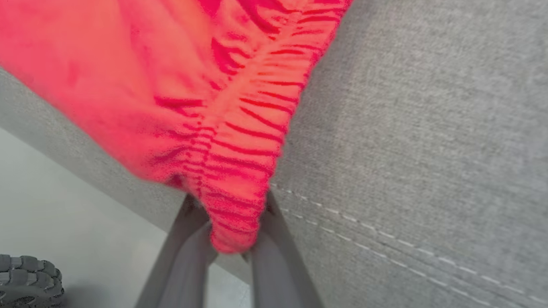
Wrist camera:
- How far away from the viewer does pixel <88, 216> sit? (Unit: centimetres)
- I'd say 49.4 centimetres.
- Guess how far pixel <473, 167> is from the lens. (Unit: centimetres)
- Estimated at 11.3 centimetres.
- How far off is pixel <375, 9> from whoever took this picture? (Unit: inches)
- The depth is 5.1 inches.
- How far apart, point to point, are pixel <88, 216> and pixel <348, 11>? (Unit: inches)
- They're about 20.1 inches apart.
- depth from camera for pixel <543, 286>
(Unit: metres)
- 0.106 metres, roughly.
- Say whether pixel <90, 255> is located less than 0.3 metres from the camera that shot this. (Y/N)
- N
